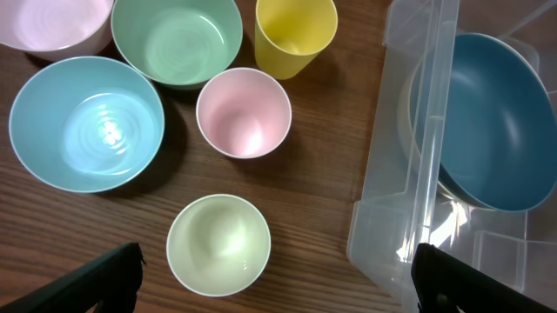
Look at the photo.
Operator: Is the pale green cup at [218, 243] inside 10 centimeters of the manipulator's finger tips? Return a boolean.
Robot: false
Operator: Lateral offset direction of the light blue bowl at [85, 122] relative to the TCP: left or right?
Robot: left
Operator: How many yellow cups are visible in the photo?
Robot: There is one yellow cup.
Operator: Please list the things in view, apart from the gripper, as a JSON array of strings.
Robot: ["light blue bowl", "green bowl", "pale pink bowl", "pink cup", "yellow cup", "pale green cup", "dark blue bowl", "clear plastic bin", "wooden table"]
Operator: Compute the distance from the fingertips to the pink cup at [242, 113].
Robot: 22.9 centimeters
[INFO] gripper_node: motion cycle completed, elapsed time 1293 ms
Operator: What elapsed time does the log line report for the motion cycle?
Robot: The log line reports an elapsed time of 1293 ms.
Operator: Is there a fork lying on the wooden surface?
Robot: No, there is no fork.
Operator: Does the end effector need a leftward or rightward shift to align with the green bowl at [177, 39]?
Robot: left
